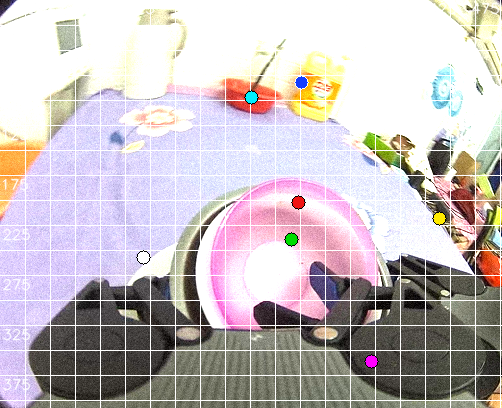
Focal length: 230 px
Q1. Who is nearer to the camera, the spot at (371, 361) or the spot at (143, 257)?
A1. The spot at (371, 361) sits closer.

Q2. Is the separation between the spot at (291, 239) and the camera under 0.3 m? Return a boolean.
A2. true

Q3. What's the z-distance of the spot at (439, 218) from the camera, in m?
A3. Roughly 0.698 m.

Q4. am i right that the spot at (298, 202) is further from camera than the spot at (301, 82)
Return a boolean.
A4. false

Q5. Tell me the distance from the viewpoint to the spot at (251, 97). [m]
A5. I'd say 0.563 m.

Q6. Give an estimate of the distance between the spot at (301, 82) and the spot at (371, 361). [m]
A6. Somewhere around 0.777 m.

